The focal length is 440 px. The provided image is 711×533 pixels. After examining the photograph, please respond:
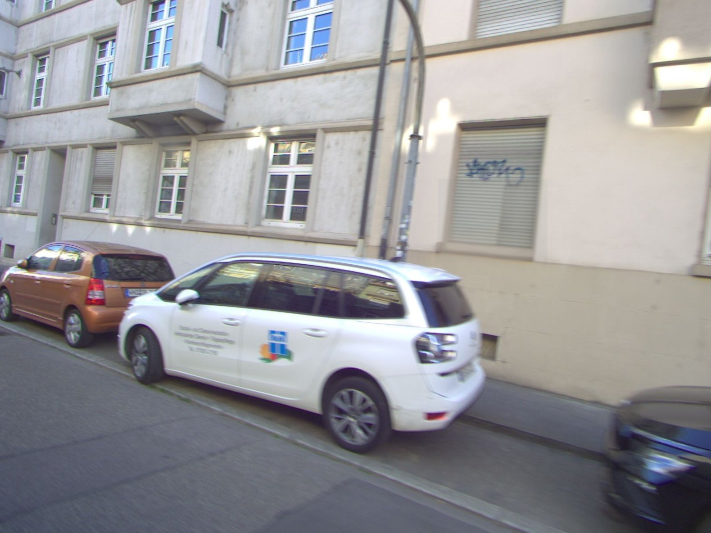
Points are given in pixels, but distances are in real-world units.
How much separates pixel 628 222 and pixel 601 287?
0.93 metres

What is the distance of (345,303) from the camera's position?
4035mm

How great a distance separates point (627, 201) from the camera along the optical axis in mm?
6074

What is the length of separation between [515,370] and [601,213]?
2508 millimetres

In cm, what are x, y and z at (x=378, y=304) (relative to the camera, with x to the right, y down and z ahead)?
(21, 33, 397)

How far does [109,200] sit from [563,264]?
40.8 ft

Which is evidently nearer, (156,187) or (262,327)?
(262,327)

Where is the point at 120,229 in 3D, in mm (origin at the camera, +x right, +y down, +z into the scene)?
(-6498, -984, 12437)

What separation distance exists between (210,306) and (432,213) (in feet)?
13.8

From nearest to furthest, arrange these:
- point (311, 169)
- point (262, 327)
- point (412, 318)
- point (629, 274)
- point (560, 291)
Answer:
point (412, 318) < point (262, 327) < point (629, 274) < point (560, 291) < point (311, 169)

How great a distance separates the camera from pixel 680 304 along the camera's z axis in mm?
5658

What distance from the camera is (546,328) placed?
6.45m

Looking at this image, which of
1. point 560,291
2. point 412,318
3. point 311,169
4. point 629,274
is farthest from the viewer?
point 311,169

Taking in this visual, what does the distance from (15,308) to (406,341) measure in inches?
281

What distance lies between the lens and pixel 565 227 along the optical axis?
6.47 meters

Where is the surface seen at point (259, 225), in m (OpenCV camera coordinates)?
(-2.10, -0.86, 9.82)

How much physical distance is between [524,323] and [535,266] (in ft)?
2.76

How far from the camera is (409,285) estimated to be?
3950 millimetres

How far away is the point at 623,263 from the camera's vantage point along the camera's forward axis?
19.9 ft

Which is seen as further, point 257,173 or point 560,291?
point 257,173

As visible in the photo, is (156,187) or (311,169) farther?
(156,187)

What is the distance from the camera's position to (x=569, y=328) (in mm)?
6302

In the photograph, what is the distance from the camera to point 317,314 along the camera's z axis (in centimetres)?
421
